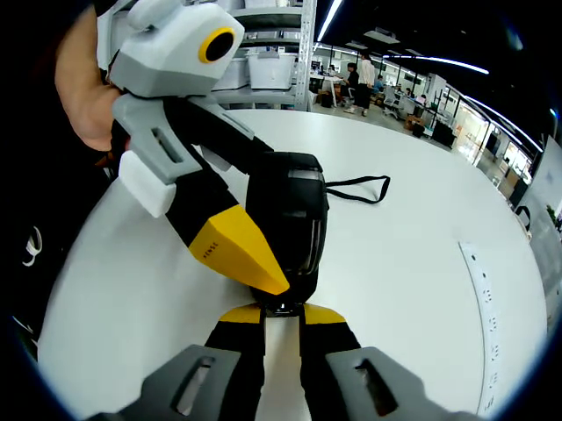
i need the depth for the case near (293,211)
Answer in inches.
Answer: 3 in
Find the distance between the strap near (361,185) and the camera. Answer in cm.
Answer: 24 cm
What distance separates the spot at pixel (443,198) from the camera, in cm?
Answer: 24 cm
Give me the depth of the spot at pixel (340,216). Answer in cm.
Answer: 19 cm
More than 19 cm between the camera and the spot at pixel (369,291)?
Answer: no
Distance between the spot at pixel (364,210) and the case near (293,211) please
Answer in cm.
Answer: 15 cm
